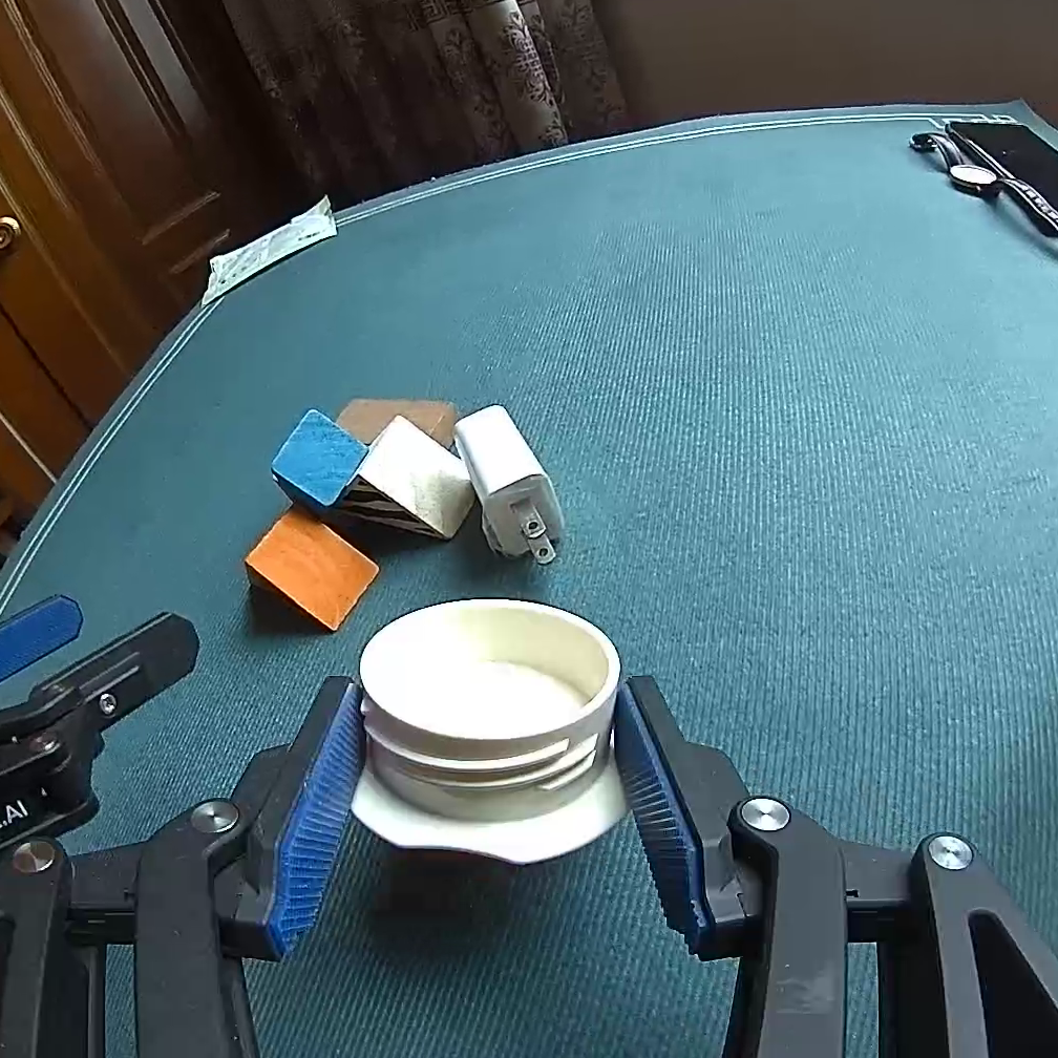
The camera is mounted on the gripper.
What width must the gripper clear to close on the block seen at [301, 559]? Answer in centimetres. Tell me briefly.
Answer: The block seen at [301, 559] is approximately 4.1 cm in width.
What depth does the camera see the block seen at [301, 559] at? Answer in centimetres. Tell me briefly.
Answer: In camera coordinates, the block seen at [301, 559] has a depth of 22.4 cm.
